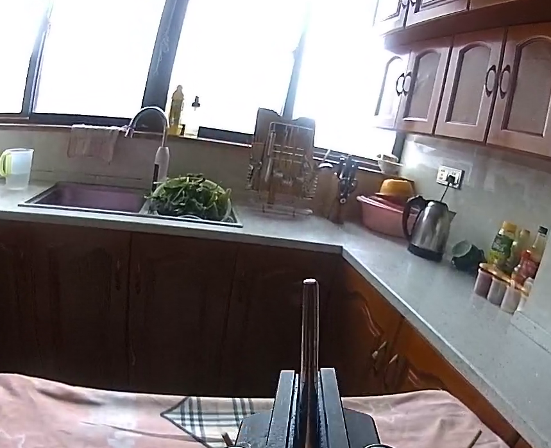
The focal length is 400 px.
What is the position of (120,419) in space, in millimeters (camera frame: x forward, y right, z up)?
(462, -217, -257)

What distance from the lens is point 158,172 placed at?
1.59 m

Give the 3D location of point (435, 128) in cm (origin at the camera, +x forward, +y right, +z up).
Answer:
(136.9, 58.5, 37.3)

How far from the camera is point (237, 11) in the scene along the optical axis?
181.6 cm

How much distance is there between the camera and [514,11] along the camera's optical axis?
0.89 meters

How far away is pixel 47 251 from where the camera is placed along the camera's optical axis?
1.16 m

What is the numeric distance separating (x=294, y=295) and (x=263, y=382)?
0.38 m

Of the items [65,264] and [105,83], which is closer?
[65,264]

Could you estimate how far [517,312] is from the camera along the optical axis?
3.017 feet

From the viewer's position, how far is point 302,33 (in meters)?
1.89

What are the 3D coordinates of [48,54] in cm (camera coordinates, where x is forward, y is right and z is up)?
(165.7, -115.8, 90.0)

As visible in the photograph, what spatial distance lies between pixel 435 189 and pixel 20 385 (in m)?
1.79

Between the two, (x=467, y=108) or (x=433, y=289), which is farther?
(x=467, y=108)

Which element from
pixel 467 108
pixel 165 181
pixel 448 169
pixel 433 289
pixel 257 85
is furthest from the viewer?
pixel 257 85

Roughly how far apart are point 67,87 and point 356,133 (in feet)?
5.02

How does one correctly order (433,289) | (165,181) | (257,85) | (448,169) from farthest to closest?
(257,85) → (448,169) → (165,181) → (433,289)

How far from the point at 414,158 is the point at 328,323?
1098 mm

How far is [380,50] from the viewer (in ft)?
5.99

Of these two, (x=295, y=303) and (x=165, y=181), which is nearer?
(x=295, y=303)

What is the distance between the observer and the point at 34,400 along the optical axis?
1.452ft

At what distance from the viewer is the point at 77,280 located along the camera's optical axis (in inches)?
47.58

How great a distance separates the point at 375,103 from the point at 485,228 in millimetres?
830

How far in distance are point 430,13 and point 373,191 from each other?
0.93m
